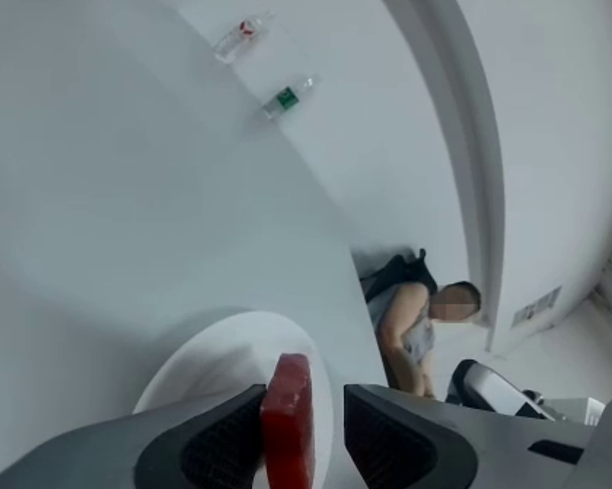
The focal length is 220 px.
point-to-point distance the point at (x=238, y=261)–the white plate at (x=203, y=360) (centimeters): 10
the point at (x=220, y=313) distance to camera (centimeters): 13
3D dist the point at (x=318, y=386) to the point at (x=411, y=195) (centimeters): 103
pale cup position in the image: Pale cup not found.
